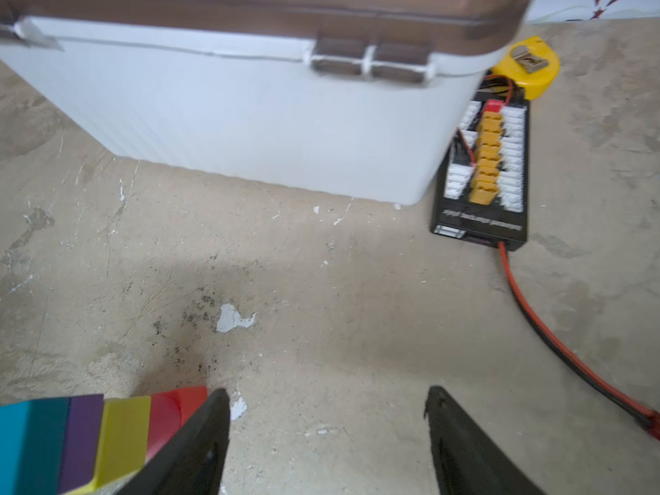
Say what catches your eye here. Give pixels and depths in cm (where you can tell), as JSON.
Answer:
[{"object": "black connector board", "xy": [485, 171], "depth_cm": 22.2}, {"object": "brown lid", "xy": [237, 15]}, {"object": "yellow tape measure", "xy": [528, 69], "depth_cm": 26.0}, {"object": "red-black cable", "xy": [554, 338]}]

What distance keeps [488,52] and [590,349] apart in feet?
0.651

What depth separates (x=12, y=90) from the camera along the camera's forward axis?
341 mm

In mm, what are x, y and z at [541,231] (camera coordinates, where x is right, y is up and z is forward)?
(171, 12, 226)

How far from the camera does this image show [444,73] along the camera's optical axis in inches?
4.59

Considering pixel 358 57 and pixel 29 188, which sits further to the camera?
pixel 29 188

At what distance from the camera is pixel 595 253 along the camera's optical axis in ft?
0.710

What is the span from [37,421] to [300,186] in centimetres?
19.8

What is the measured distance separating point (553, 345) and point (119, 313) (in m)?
0.327

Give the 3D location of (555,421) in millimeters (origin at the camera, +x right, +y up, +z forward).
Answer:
(144, -104, 179)

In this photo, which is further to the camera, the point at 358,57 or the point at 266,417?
the point at 266,417

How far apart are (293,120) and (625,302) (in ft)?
0.860

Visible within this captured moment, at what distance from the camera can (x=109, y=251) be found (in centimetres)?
24.8

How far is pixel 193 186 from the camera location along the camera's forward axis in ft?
0.876

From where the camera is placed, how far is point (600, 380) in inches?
7.13

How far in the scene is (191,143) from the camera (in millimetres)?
220

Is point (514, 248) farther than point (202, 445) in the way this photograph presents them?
Yes

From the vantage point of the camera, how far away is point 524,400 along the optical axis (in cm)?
18.5
